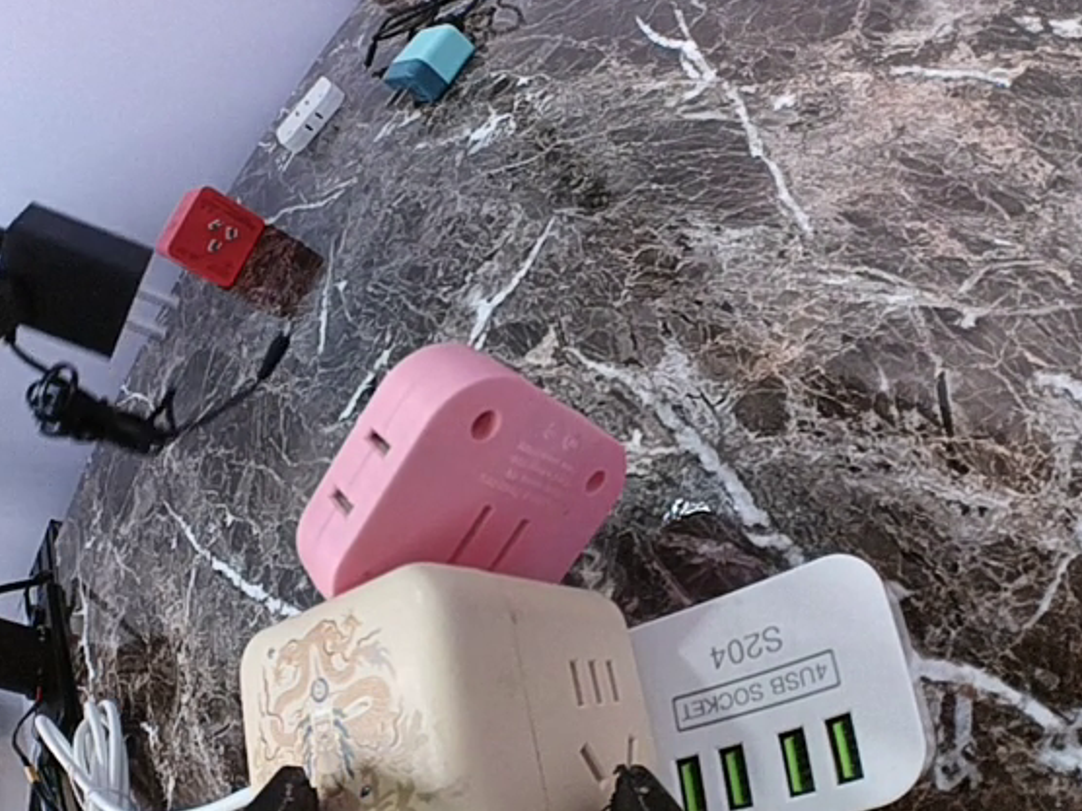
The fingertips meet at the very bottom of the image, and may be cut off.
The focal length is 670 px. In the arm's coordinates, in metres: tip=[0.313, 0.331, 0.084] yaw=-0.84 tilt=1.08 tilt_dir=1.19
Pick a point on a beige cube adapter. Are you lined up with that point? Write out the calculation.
Beige cube adapter: pixel (458, 708)
Spot straight below the gripper: (466, 801)
Gap right in the picture: about 0.009 m
Gap up in the picture: about 0.013 m
Picture right, in the arm's axes = (cos(yaw), sin(yaw)) = (cos(-0.84), sin(-0.84)) = (0.667, -0.745)
Picture up, in the arm's axes = (-sin(yaw), cos(yaw)) = (0.745, 0.667)
Move = gap right * picture right + gap up * picture up = 0.009 * (0.667, -0.745) + 0.013 * (0.745, 0.667) = (0.016, 0.002) m
Target = tip + move = (0.313, 0.331) + (0.016, 0.002) = (0.329, 0.333) m
Length of the move = sqrt(0.016^2 + 0.002^2) = 0.016 m
Lined up (within 0.02 m)? 0.016 < 0.02, so yes
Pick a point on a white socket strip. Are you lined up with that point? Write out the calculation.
White socket strip: pixel (787, 708)
Spot straight below the gripper: (466, 801)
Gap right in the picture: about 0.039 m
Gap up in the picture: about 0.012 m
Picture right, in the arm's axes = (cos(yaw), sin(yaw)) = (cos(-0.84), sin(-0.84)) = (0.667, -0.745)
Picture up, in the arm's axes = (-sin(yaw), cos(yaw)) = (0.745, 0.667)
Move = gap right * picture right + gap up * picture up = 0.039 * (0.667, -0.745) + 0.012 * (0.745, 0.667) = (0.035, -0.021) m
Target = tip + move = (0.313, 0.331) + (0.035, -0.021) = (0.348, 0.310) m
Length of the move = sqrt(0.035^2 + (-0.021)^2) = 0.041 m
Lined up (within 0.02 m)? 0.041 >= 0.02, so no
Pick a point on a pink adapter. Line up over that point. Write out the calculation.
Pink adapter: pixel (464, 469)
Spot straight below the gripper: (466, 801)
Gap right in the picture: about -0.001 m
Gap up in the picture: about 0.057 m
Picture right, in the arm's axes = (cos(yaw), sin(yaw)) = (cos(-0.84), sin(-0.84)) = (0.667, -0.745)
Picture up, in the arm's axes = (-sin(yaw), cos(yaw)) = (0.745, 0.667)
Move = gap right * picture right + gap up * picture up = -0.001 * (0.667, -0.745) + 0.057 * (0.745, 0.667) = (0.042, 0.039) m
Target = tip + move = (0.313, 0.331) + (0.042, 0.039) = (0.355, 0.370) m
Length of the move = sqrt(0.042^2 + 0.039^2) = 0.057 m
Lined up to begin with (within 0.02 m)? 0.057 >= 0.02, so no
